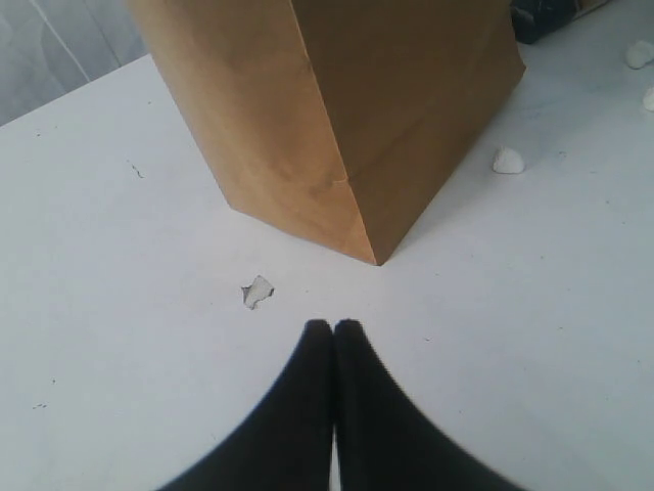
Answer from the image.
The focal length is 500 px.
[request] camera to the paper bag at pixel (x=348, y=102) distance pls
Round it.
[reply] Along the camera's viewing axis, the paper bag at pixel (x=348, y=102) is 24 cm out.
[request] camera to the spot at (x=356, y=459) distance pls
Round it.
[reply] Along the camera's viewing axis, the spot at (x=356, y=459) is 7 cm out.
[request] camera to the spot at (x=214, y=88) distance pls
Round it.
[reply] Along the camera's viewing axis, the spot at (x=214, y=88) is 27 cm out.
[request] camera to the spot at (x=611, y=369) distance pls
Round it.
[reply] Along the camera's viewing axis, the spot at (x=611, y=369) is 23 cm out.
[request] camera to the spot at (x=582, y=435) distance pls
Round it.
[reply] Along the camera's viewing axis, the spot at (x=582, y=435) is 21 cm out.
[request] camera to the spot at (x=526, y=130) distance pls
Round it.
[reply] Along the camera's viewing axis, the spot at (x=526, y=130) is 36 cm out.
